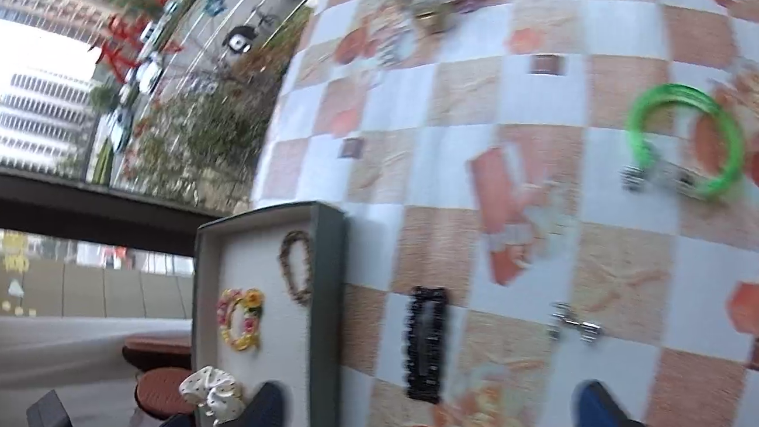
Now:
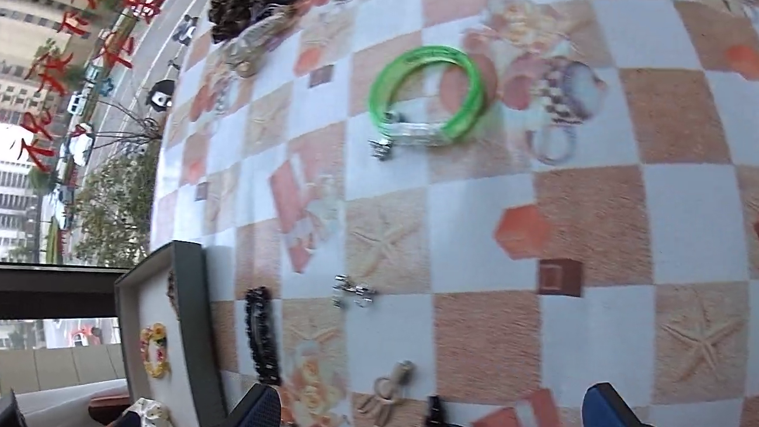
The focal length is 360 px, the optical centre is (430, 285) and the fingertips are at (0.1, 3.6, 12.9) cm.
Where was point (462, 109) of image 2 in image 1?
[726, 171]
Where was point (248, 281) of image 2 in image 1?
[415, 274]
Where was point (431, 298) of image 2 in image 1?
[658, 351]
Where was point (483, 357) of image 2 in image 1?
[688, 417]
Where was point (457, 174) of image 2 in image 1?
[704, 234]
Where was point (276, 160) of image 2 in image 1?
[479, 143]
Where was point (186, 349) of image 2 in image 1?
[312, 334]
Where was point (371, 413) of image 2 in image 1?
out of view
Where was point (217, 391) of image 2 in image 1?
[331, 388]
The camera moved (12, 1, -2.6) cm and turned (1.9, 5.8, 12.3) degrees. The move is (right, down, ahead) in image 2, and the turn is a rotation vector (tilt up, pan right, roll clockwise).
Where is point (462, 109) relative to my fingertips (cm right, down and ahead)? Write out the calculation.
In image 1: (726, 171)
Lens distortion: too large to triangulate
Estimated depth ≈ 19.3 cm
Right of the camera ≈ 1.9 cm
Down from the camera ≈ -10.4 cm
Offset = (right, down, depth) − fingertips = (1.9, -10.4, 19.3) − (0.1, 3.6, 12.9) = (1.8, -14.0, 6.4) cm
Between the fingers? no
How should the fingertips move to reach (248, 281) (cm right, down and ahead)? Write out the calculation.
In image 1: (415, 274)
Lens distortion: too large to triangulate
Estimated depth ≈ 28.1 cm
Right of the camera ≈ -15.7 cm
Down from the camera ≈ -0.4 cm
Offset = (right, down, depth) − fingertips = (-15.7, -0.4, 28.1) − (0.1, 3.6, 12.9) = (-15.8, -4.0, 15.2) cm
Between the fingers? no
